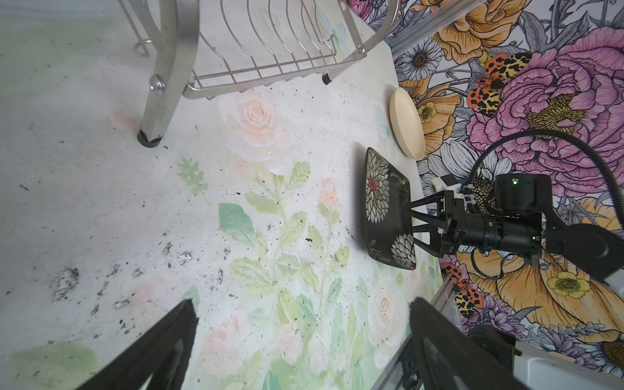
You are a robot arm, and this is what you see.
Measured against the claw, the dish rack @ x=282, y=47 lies left.
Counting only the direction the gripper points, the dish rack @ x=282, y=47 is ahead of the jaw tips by 0.326 m.
